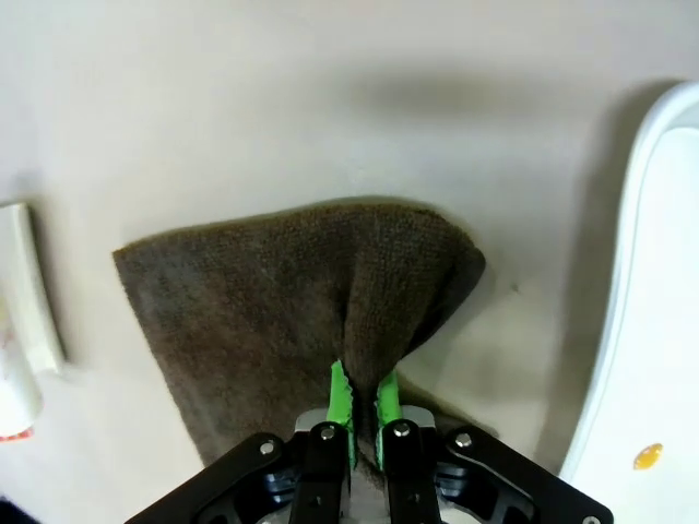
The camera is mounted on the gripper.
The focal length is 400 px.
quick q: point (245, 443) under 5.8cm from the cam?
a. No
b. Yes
a.
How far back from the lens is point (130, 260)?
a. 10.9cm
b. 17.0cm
b.
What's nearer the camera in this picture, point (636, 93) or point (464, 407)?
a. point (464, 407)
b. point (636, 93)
b.
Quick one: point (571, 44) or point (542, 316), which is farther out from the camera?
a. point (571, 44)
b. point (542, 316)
b.
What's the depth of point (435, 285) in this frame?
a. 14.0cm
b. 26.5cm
a.
